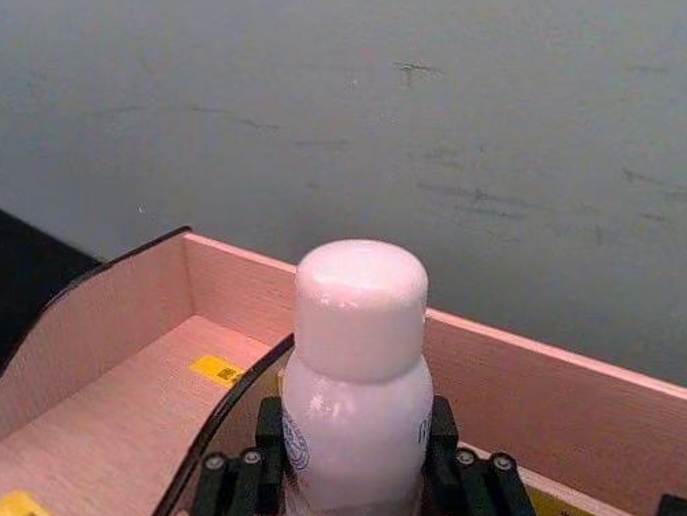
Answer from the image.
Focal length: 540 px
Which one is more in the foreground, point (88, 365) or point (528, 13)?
Point (528, 13).

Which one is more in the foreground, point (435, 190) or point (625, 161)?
Point (625, 161).

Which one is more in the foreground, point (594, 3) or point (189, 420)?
Point (594, 3).

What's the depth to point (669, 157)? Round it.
Around 0.22 metres.

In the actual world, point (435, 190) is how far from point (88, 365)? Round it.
Around 0.20 metres.

